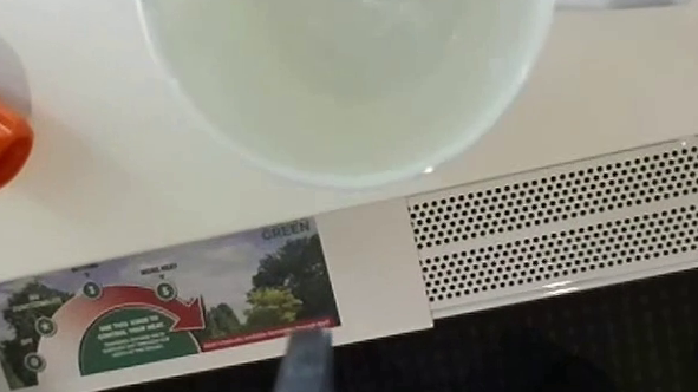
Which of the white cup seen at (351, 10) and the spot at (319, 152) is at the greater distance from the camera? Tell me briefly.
Farther: the white cup seen at (351, 10)
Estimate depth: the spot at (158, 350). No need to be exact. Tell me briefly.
About 51 centimetres.
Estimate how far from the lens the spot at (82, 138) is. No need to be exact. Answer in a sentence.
It's 32 centimetres away.
